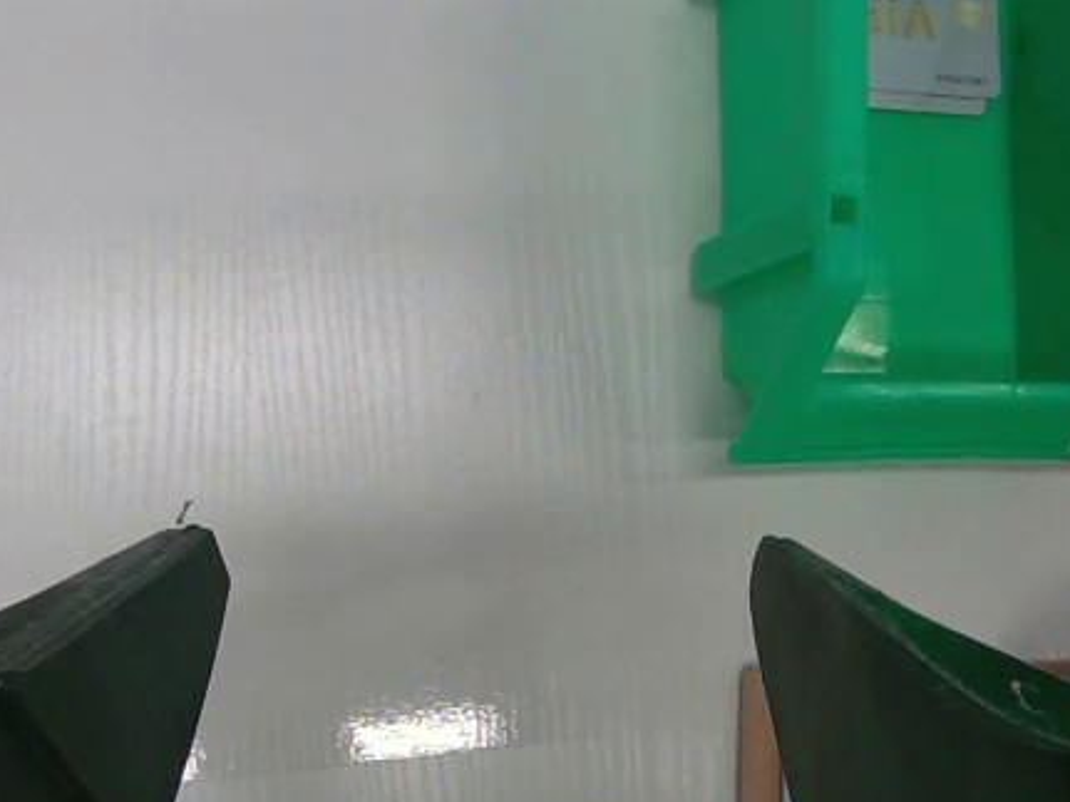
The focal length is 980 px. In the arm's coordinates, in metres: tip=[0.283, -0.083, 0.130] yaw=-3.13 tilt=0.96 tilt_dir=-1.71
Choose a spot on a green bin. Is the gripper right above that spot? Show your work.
Green bin: at (1004, 281)
Going straight down, the gripper lands at: (412, 521)
Offset right in the picture ≈ 0.185 m
Offset up in the picture ≈ 0.076 m
Picture right, in the arm's axes = (cos(yaw), sin(yaw)) = (cos(-3.13), sin(-3.13)) = (-1.000, -0.012)
Picture up, in the arm's axes = (-sin(yaw), cos(yaw)) = (0.012, -1.000)
Move = offset right · picture right + offset up · picture up = 0.185 · (-1.000, -0.012) + 0.076 · (0.012, -1.000) = (-0.184, -0.078) m
Goal = tip + move = (0.283, -0.083) + (-0.184, -0.078) = (0.099, -0.161) m
Distance to move = √((-0.184)² + (-0.078)²) = 0.200 m
Lined up (within 0.02 m)? 0.200 ≥ 0.02, so no
